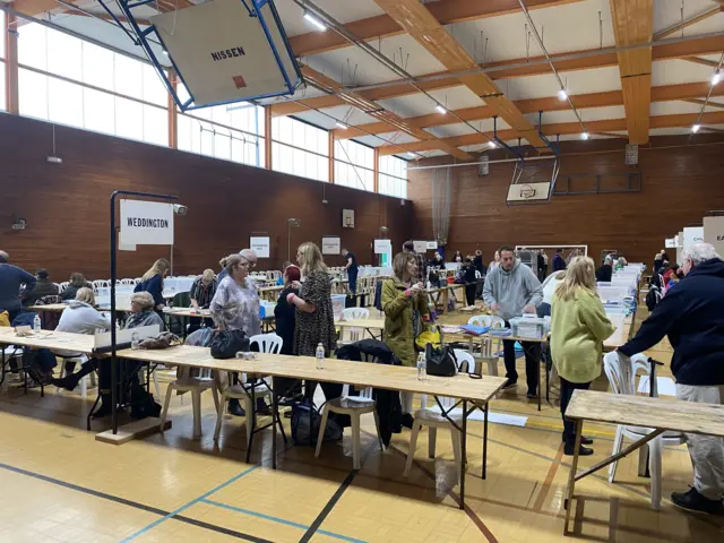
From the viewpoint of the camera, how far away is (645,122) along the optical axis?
542 inches

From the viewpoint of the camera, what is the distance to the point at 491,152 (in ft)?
65.8

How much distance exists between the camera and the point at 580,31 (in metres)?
9.35

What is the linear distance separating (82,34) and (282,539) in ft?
33.7

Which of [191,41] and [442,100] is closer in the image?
[191,41]

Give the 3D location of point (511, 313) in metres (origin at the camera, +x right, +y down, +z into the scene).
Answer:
(1.55, 0.44, 5.32)

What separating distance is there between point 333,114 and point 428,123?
284cm

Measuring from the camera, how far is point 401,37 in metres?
9.85

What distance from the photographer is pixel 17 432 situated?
4.16m

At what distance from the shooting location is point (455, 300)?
1316 cm

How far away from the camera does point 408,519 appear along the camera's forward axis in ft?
9.14

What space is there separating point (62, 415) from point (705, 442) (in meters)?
4.90

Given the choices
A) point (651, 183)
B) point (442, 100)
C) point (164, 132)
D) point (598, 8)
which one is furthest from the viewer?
point (651, 183)

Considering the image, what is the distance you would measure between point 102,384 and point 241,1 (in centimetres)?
326

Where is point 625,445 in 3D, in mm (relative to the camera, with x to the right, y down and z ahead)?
(1947, 1285, 3809)

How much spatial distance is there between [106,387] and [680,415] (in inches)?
164

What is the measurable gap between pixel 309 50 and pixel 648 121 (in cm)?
961

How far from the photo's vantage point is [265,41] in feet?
12.4

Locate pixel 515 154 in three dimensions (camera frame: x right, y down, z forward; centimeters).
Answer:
(520, -397, 1747)

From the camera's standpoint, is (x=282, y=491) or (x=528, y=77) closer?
(x=282, y=491)

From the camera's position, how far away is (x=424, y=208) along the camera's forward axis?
2155cm

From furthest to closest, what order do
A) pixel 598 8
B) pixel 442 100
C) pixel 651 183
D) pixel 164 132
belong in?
pixel 651 183
pixel 442 100
pixel 164 132
pixel 598 8

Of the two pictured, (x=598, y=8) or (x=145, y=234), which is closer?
(x=145, y=234)
